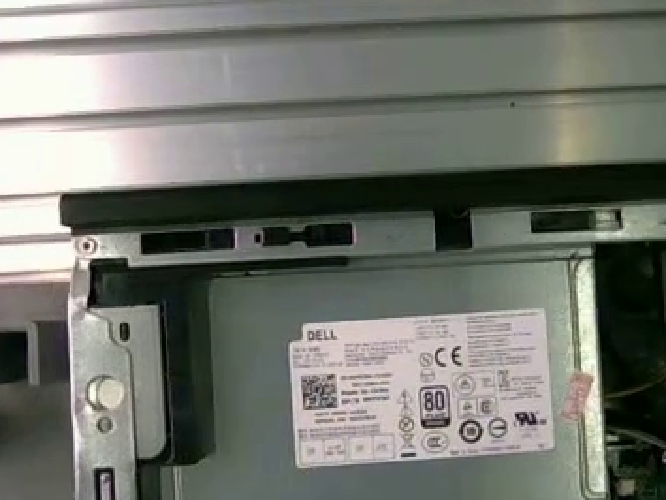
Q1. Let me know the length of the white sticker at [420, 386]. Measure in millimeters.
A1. Maybe 76 mm.

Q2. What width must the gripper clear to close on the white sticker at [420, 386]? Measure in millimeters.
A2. Roughly 42 mm.

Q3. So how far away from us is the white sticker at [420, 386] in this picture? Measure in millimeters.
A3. About 222 mm from the camera.

